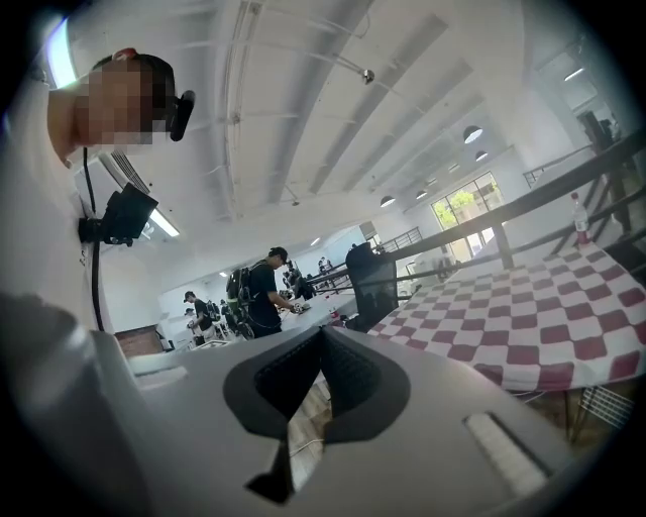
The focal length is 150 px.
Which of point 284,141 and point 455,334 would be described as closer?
point 455,334

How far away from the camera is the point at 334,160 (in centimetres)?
398.7

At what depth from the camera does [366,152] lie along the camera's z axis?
416.7 centimetres

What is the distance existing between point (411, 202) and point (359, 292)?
6854 millimetres

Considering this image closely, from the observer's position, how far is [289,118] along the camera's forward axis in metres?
2.312

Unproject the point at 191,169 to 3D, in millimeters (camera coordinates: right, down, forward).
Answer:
(-2461, -1603, 2071)

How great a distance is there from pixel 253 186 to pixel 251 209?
104.8cm

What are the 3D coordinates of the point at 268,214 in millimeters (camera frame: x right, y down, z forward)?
(-1759, -1311, 4659)

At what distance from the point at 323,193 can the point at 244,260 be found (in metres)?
3.554

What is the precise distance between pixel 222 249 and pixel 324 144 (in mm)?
4044

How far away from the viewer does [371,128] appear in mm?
3214

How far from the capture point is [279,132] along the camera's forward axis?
8.295ft

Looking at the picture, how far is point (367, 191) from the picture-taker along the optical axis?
20.034 feet

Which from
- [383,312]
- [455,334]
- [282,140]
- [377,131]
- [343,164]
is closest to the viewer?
[455,334]

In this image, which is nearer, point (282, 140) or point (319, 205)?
point (282, 140)

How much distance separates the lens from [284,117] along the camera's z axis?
7.350 feet

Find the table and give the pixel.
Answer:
[524, 303]

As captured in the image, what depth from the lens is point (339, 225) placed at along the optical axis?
5404mm
